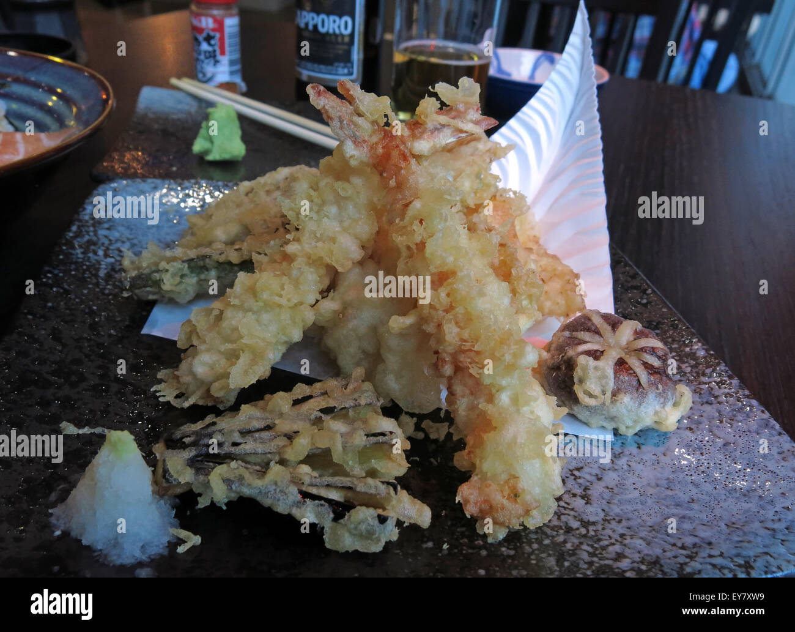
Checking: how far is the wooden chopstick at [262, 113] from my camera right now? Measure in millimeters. 589
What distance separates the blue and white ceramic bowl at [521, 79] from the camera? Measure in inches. 25.8
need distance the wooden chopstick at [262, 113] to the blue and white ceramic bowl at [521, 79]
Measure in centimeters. 19.6
